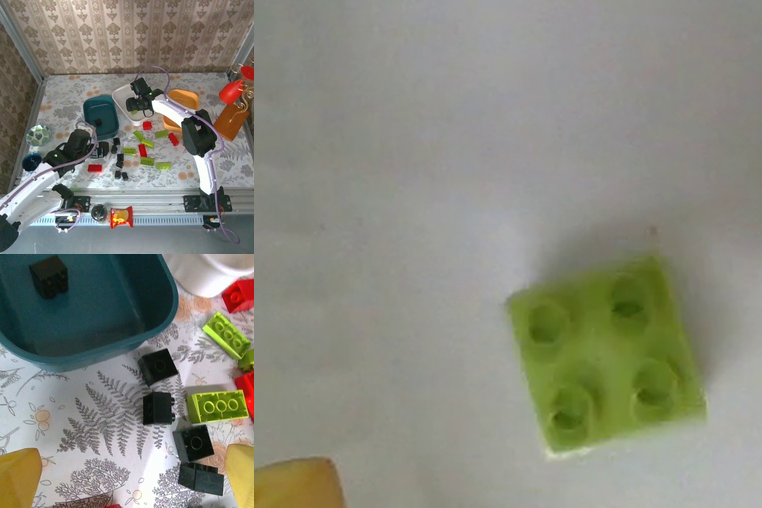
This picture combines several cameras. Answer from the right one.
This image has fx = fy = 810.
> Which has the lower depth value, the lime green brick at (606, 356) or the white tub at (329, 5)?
lime green brick
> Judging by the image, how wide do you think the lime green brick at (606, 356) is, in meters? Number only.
0.031
